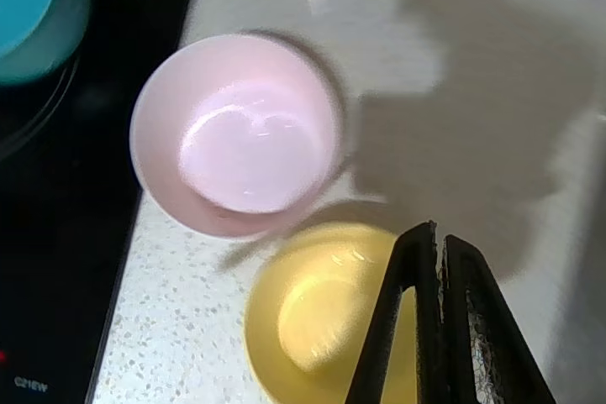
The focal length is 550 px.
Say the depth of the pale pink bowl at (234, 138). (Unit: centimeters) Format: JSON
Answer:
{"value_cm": 36.5}
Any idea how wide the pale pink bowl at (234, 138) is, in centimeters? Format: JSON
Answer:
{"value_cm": 12.7}
